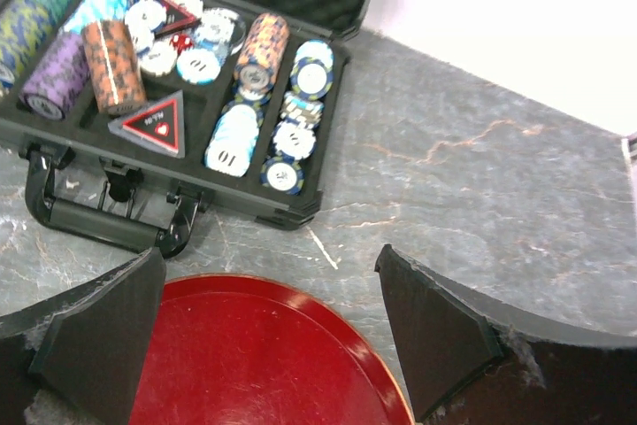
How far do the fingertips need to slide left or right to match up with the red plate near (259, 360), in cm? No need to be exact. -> left by 1
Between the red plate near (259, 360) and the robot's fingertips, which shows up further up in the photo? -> the robot's fingertips
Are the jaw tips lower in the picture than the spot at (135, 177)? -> yes
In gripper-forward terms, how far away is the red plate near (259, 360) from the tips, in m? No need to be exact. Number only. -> 0.02
